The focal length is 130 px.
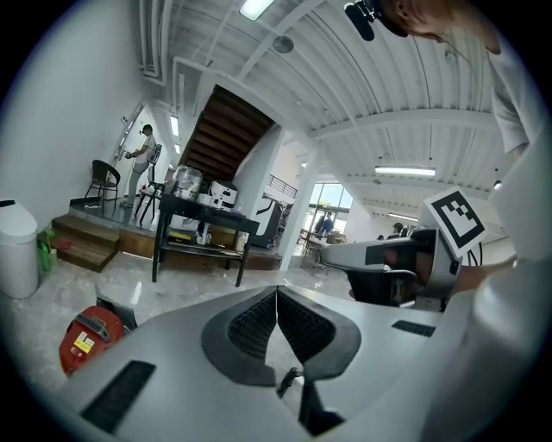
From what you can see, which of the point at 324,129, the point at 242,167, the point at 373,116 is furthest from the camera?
the point at 242,167

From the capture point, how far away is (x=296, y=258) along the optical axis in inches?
119.67

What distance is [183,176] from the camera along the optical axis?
2036mm

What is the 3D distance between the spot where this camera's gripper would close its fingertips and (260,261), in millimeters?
2223

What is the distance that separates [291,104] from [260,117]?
621 mm

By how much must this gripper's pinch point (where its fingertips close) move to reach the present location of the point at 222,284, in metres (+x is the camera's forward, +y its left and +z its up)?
(1.316, 0.640, -0.690)

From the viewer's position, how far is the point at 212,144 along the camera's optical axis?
2447mm

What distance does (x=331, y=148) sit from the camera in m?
2.56

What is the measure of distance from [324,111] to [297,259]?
121.42 inches

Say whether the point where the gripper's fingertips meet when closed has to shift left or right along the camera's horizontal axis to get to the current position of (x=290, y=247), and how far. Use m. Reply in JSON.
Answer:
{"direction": "right", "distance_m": 0.285}

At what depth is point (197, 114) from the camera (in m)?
2.12

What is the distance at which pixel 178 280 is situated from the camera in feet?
3.70

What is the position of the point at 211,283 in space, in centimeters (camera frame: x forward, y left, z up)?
(135.0, 74.0, -70.8)

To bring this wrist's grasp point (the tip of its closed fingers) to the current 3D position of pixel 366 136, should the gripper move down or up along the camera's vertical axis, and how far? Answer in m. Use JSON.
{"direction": "up", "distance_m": 1.607}

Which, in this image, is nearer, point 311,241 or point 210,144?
point 210,144

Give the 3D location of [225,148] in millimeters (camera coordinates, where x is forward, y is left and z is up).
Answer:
(2627, 1135, 1701)

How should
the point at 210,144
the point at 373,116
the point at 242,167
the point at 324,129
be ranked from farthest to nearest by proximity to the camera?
the point at 242,167 → the point at 210,144 → the point at 324,129 → the point at 373,116

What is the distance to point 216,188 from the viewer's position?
236.6cm

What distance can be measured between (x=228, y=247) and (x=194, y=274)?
22.94 inches

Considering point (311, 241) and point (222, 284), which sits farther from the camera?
point (311, 241)

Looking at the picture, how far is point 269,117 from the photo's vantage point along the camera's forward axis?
2.12 metres

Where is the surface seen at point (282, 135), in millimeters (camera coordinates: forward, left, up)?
(2188, -131, 1654)

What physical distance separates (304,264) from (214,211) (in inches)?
108.85

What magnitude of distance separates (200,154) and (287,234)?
109.52 inches

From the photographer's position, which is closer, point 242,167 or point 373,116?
point 373,116

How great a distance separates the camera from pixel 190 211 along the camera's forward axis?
40.76 inches

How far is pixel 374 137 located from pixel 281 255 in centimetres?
285.5
